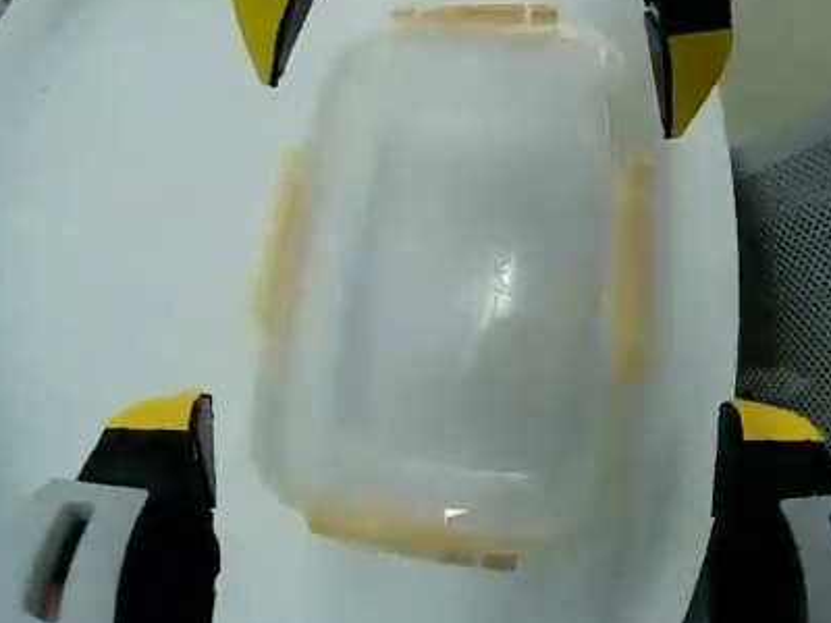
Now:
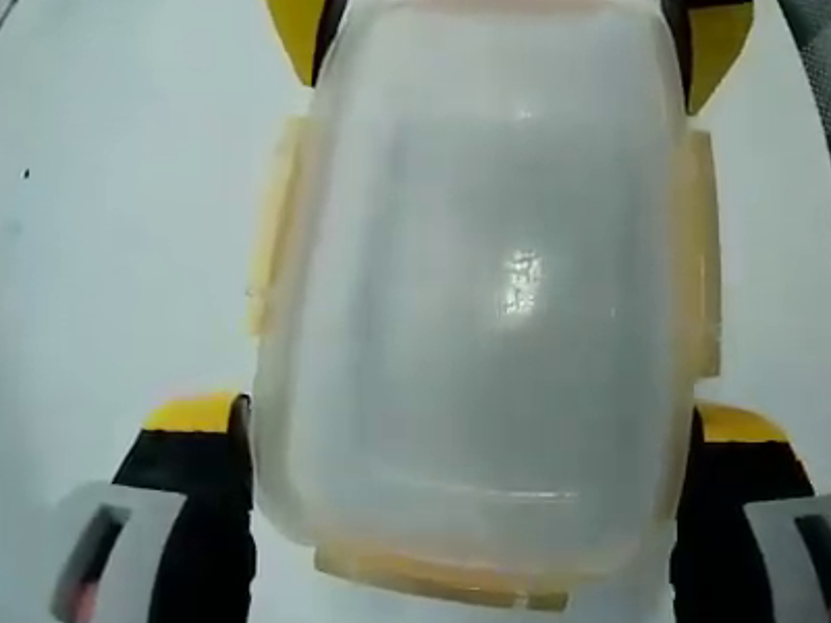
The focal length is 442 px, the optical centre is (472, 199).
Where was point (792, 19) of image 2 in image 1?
[750, 213]
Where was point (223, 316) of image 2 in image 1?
hidden
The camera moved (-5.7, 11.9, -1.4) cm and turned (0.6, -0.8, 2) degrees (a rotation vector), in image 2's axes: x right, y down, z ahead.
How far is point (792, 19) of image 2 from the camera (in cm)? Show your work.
Same point in image 1: (750, 213)
Lens distortion: too large to triangulate
Depth ≈ 20.9 cm
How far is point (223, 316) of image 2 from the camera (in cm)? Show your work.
Same point in image 1: hidden, so can't triangulate
Depth ≈ 18.3 cm
